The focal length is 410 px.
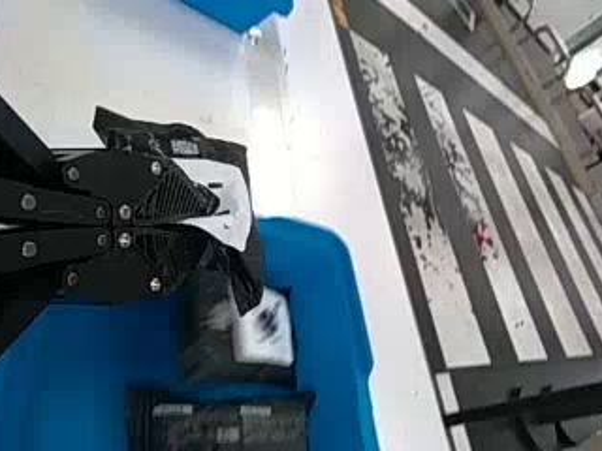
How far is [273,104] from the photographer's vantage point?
523mm

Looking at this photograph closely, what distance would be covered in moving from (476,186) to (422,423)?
9.317 ft

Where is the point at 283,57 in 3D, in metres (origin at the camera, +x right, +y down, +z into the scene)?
(-0.025, -0.243, 0.589)

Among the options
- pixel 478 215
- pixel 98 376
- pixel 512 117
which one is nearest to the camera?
pixel 98 376

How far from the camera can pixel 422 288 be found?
1.93 m

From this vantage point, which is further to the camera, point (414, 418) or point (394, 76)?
point (394, 76)

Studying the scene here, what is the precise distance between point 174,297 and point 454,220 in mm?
2393

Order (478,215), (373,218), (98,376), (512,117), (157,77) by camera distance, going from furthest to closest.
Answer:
(512,117)
(478,215)
(373,218)
(157,77)
(98,376)

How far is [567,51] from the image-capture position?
5626 mm

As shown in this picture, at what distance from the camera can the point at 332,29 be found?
2.459ft

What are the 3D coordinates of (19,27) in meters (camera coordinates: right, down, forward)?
(-0.229, -0.163, 0.350)

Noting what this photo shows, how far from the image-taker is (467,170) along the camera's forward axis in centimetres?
298.2

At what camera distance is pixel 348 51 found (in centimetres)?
262.2

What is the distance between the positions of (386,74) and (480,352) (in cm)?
194.0

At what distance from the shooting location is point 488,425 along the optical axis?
1.76 m

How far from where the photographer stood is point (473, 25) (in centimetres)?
540.9

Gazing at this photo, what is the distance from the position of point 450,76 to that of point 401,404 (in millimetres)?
3996

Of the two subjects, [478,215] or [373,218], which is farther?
[478,215]

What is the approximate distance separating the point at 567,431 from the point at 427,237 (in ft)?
4.31

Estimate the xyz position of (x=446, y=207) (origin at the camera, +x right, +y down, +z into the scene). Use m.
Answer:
(0.913, -0.113, 2.487)

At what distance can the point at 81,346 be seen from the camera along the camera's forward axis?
26.7cm

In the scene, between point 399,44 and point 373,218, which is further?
point 399,44

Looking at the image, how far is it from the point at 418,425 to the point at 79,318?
339mm
